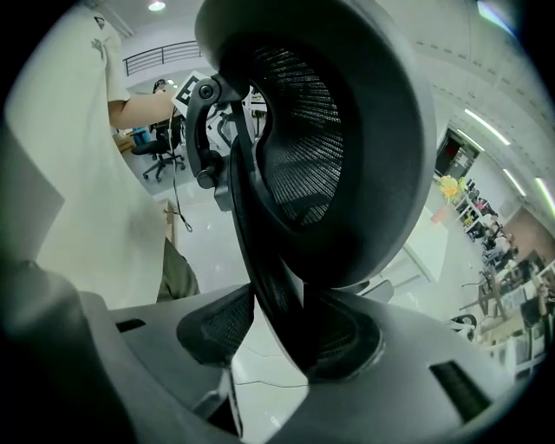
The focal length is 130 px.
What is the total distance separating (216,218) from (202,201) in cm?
37.5

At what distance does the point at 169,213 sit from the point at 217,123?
1.473m

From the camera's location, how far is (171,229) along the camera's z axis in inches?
45.02

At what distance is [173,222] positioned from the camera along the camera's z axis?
124.3 cm

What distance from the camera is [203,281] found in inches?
38.45

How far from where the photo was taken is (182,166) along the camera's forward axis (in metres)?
1.512

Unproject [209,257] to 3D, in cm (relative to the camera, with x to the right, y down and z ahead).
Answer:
(-63.8, 32.2, 110.5)

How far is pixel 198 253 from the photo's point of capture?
1.110m

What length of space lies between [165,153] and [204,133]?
6.602 ft

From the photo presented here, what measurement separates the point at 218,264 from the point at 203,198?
88.4 centimetres

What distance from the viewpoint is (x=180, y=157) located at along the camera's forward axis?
1.682m

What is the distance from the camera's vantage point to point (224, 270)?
3.452ft

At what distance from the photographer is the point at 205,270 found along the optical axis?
3.391ft

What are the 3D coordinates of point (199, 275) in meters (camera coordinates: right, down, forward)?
(-0.690, 0.466, 1.002)

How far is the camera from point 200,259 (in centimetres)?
108.1

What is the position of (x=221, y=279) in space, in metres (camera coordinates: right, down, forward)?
(-0.479, 0.483, 0.998)
